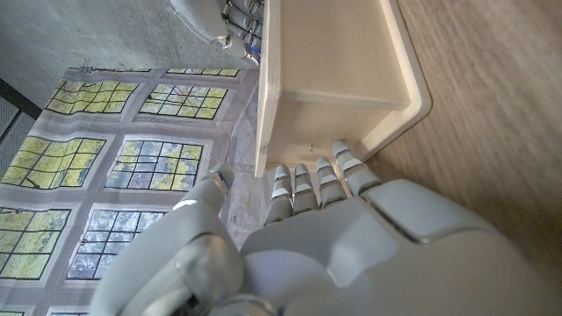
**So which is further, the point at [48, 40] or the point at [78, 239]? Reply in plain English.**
The point at [48, 40], by depth.

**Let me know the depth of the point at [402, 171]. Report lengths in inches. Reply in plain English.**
Somewhere near 5.9 inches.

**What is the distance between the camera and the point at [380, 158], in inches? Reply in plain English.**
Around 6.5 inches.

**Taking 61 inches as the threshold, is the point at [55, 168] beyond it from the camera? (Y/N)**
N

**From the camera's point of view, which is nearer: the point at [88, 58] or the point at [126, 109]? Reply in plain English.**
the point at [126, 109]

